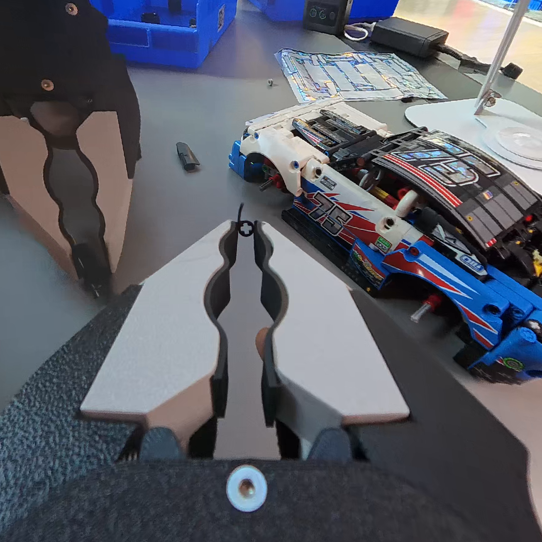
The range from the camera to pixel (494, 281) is 18.8 cm.
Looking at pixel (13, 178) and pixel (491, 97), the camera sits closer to pixel (13, 178).
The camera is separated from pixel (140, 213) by 26.2 cm.
